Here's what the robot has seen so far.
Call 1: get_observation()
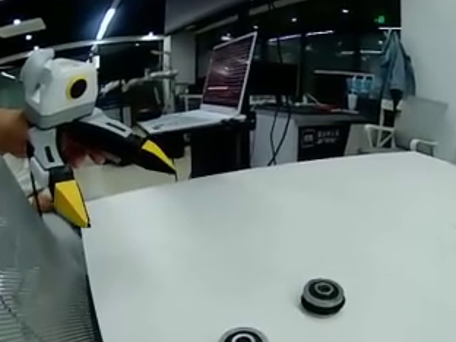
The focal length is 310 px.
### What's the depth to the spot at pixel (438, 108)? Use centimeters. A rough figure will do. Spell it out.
one hundred ninety-three centimetres

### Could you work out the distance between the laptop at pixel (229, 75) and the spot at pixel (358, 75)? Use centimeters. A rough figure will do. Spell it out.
two hundred thirty-three centimetres

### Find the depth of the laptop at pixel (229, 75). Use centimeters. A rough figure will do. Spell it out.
ninety-two centimetres

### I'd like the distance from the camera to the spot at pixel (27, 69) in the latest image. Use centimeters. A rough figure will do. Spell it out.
twenty-six centimetres

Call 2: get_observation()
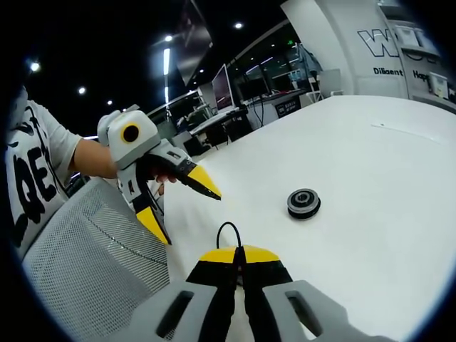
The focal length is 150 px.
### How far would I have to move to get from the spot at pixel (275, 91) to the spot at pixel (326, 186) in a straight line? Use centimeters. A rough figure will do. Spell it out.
two hundred eighty-four centimetres

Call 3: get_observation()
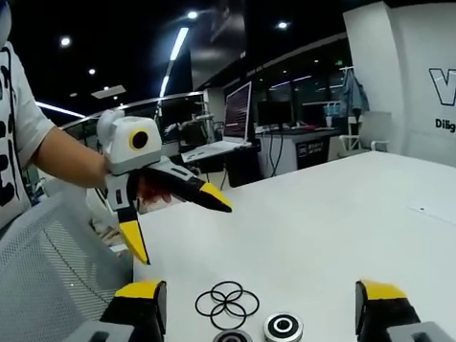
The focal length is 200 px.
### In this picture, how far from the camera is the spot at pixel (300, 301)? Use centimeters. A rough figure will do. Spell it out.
twenty centimetres

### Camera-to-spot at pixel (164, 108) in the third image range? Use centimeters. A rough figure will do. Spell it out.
four hundred sixty-nine centimetres

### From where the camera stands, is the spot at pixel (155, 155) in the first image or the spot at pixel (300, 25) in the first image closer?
the spot at pixel (155, 155) in the first image

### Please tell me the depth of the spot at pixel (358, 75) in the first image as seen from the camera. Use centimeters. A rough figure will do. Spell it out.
two hundred seventy-six centimetres

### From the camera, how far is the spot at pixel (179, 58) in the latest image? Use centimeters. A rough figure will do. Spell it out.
three hundred sixty-three centimetres

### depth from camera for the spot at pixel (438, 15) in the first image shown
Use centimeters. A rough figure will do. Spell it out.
one hundred eighty-six centimetres

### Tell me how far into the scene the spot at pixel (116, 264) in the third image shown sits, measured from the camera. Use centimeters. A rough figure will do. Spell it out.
twenty-nine centimetres

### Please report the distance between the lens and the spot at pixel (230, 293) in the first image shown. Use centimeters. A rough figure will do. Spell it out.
thirty-one centimetres

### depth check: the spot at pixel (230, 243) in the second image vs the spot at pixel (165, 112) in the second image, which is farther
the spot at pixel (165, 112) in the second image

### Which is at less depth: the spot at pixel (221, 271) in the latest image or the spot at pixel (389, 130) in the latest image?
the spot at pixel (221, 271) in the latest image

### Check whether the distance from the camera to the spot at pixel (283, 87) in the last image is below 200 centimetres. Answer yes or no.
no

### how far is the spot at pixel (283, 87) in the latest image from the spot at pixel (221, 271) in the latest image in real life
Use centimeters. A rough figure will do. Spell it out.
four hundred sixty-one centimetres

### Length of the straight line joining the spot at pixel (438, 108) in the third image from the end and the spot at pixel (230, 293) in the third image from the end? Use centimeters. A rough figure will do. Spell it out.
two hundred thirty-five centimetres

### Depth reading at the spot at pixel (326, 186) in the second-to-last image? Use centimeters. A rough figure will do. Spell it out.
twenty centimetres

